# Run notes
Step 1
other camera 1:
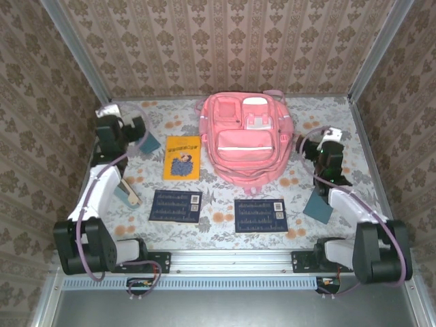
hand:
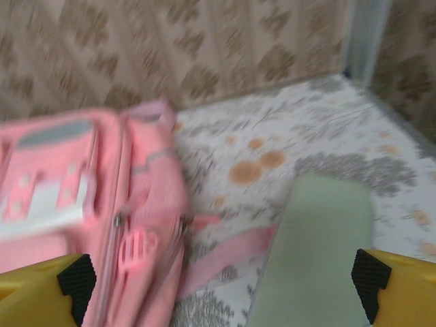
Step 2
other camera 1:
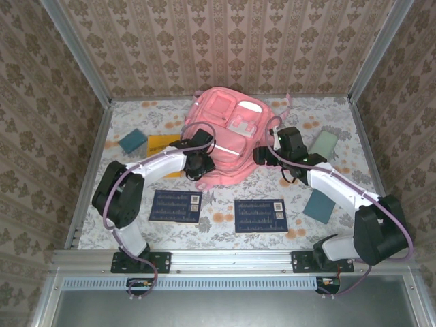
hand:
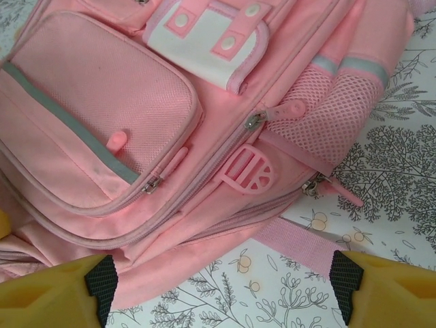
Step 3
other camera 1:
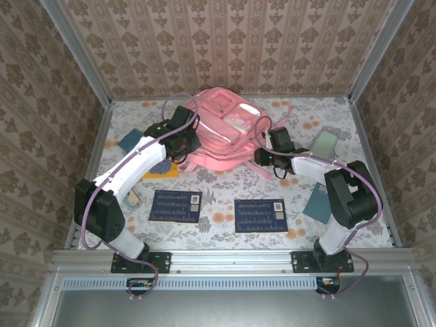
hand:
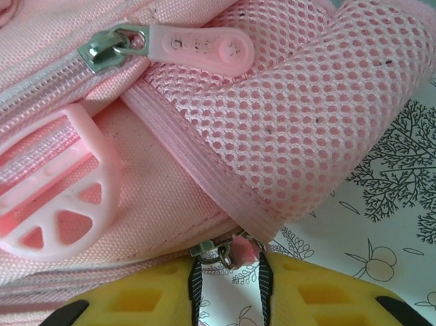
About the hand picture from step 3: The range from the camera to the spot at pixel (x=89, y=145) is 6.4 centimeters.
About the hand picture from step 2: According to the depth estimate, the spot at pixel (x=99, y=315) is 8.2 centimeters from the camera.
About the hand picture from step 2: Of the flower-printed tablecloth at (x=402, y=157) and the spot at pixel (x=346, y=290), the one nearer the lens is the spot at pixel (x=346, y=290).
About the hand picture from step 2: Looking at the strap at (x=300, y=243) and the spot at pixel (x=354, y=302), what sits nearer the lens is the spot at pixel (x=354, y=302).
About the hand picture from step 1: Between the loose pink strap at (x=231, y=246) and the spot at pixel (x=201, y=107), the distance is 26.8 centimeters.
